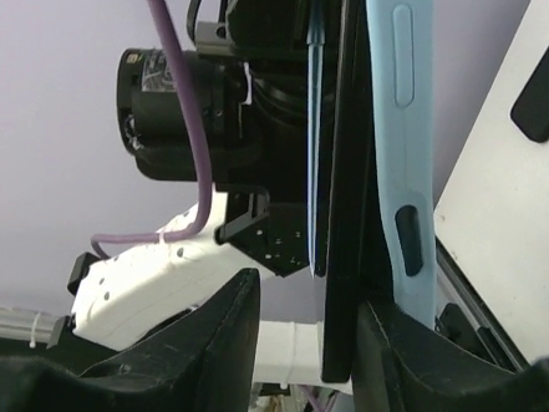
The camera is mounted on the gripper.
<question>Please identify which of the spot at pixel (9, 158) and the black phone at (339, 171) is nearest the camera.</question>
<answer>the black phone at (339, 171)</answer>
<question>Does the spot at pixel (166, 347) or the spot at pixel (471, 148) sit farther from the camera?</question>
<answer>the spot at pixel (471, 148)</answer>
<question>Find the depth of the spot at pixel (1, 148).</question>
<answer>67.0 cm</answer>
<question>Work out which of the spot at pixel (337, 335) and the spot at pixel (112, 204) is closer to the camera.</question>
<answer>the spot at pixel (337, 335)</answer>
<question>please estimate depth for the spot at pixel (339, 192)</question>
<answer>10.7 cm</answer>
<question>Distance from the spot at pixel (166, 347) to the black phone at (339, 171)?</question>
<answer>5.0 cm</answer>
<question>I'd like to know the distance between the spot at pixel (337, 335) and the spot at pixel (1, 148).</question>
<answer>67.0 cm</answer>
